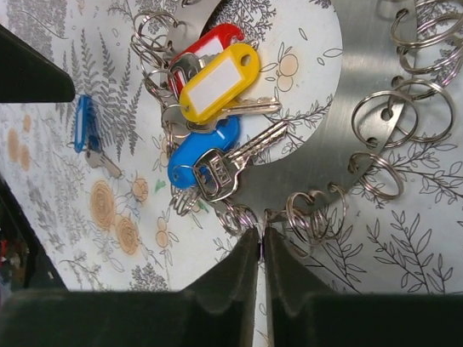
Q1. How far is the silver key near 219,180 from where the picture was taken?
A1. 164 millimeters

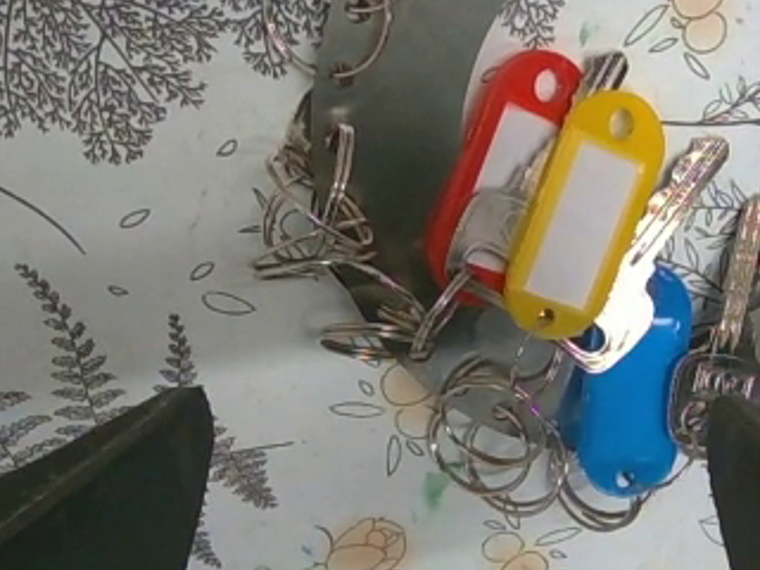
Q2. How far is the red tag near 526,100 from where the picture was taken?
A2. 170 millimeters

